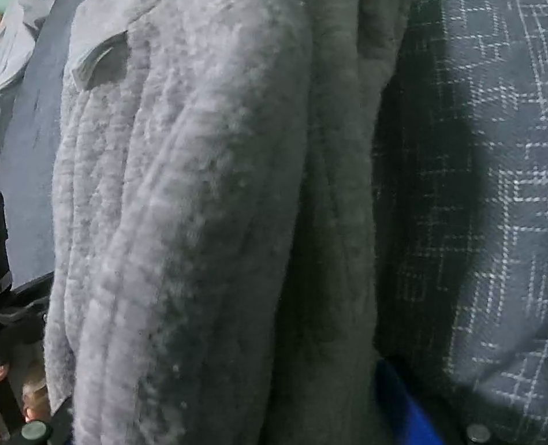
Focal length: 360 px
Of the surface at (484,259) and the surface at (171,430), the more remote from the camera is the surface at (484,259).
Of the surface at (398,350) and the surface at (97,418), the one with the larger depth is the surface at (398,350).
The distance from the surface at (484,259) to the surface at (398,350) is 4.3 centimeters.
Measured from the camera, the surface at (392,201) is 11.9 centimeters away.
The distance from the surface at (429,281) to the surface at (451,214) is 2.3 centimeters.
